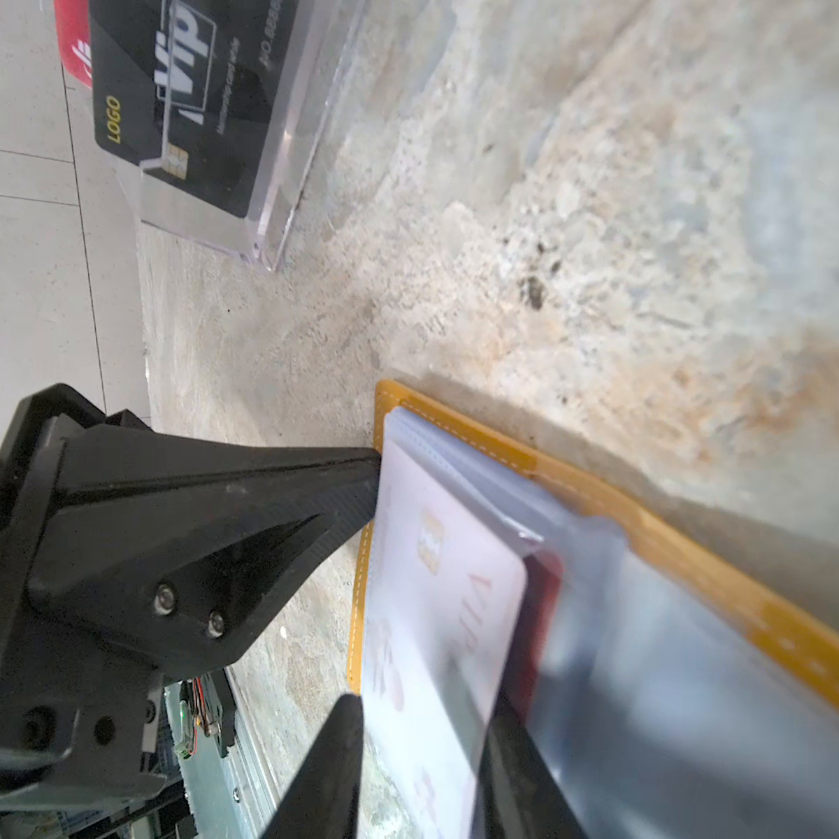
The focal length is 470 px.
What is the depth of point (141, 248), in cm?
45.9
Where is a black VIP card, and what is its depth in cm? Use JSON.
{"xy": [201, 54], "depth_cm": 14.3}
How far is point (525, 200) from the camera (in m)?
0.088
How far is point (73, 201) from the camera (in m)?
0.494
